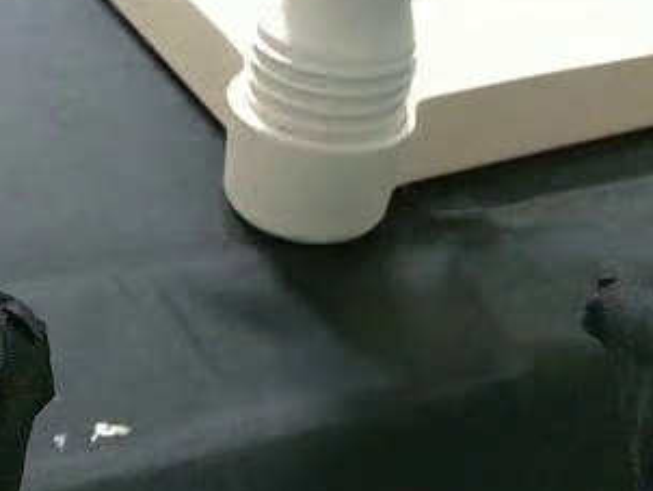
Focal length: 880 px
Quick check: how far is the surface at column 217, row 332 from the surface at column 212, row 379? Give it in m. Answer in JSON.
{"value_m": 0.016}

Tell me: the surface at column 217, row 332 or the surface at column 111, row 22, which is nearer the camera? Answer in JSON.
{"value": "surface at column 217, row 332"}

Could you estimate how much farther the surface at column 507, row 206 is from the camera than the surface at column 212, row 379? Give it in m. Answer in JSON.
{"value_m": 0.064}

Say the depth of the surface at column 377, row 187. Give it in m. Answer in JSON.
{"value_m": 0.254}

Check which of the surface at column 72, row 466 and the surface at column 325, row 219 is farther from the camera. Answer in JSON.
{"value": "surface at column 325, row 219"}

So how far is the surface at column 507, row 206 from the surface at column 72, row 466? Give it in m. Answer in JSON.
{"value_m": 0.158}

